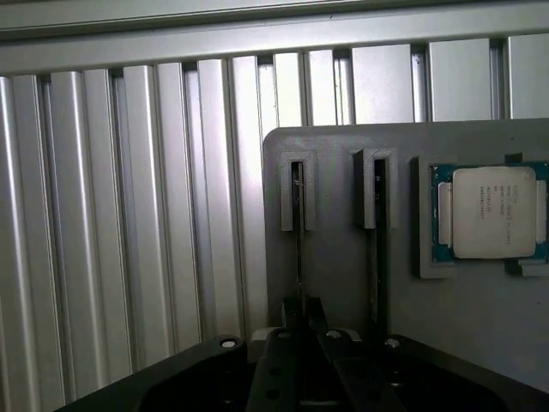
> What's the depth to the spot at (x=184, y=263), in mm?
It's about 182 mm away.
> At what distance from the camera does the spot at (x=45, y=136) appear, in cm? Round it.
Close to 18 cm.
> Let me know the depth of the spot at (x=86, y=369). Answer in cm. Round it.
Maybe 19 cm.
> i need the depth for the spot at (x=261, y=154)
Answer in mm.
Roughly 177 mm from the viewpoint.
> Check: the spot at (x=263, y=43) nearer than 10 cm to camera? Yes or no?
no
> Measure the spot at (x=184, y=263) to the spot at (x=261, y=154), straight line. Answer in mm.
Best guess: 72 mm.
